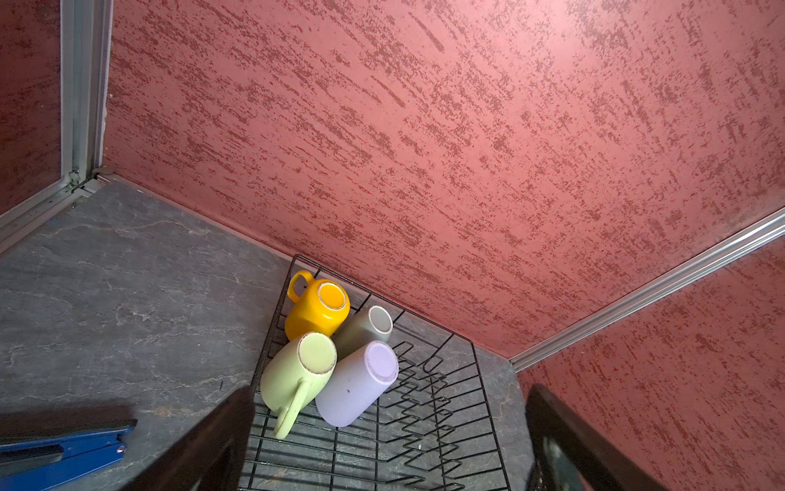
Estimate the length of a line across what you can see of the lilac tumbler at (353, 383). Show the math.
Real span ≈ 14.6 cm
Endpoints: (322, 416), (390, 347)
Span in pixels = sqrt((390 - 322)^2 + (416 - 347)^2) = 97 px
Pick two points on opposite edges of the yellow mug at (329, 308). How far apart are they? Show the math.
Real span ≈ 8.8 cm
Endpoints: (294, 305), (349, 310)
Span in pixels = sqrt((349 - 294)^2 + (310 - 305)^2) = 55 px
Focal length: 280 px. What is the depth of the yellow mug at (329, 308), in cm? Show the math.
Distance = focal length * real span / span in pixels = 280 * 8.8 / 55 = 44.8 cm
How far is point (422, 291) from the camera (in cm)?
72.1
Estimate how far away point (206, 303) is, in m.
0.45
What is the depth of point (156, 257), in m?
0.44
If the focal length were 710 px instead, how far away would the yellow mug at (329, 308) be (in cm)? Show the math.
Distance = focal length * real span / span in pixels = 710 * 8.8 / 55 = 113.6 cm
